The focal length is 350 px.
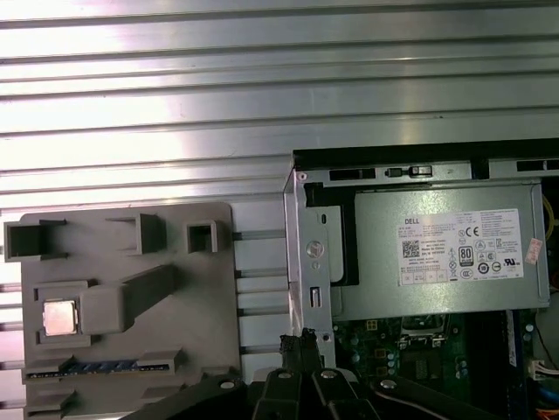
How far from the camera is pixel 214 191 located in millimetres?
369

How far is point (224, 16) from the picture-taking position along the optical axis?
376mm

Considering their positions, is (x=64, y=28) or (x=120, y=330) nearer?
(x=120, y=330)

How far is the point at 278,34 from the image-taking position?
377mm

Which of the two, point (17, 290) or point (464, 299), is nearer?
point (464, 299)

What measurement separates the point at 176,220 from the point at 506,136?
0.371 m

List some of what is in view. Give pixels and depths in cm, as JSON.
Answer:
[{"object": "cpu", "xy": [60, 318], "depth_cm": 34.1}]

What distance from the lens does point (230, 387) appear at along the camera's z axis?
0.102 metres

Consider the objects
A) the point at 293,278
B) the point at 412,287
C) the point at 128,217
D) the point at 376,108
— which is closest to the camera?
the point at 412,287

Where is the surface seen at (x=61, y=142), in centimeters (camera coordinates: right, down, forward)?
(-23.5, -7.7, 36.8)

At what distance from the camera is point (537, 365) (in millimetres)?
328

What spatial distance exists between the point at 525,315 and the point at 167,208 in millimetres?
389

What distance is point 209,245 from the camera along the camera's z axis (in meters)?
0.351

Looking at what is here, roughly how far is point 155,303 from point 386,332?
0.743 feet

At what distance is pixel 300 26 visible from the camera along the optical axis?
37.8 cm

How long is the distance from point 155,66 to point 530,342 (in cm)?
49.0

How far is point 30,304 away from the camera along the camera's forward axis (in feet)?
1.162

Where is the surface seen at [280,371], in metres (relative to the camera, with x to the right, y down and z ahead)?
(0.000, 0.052, 0.113)
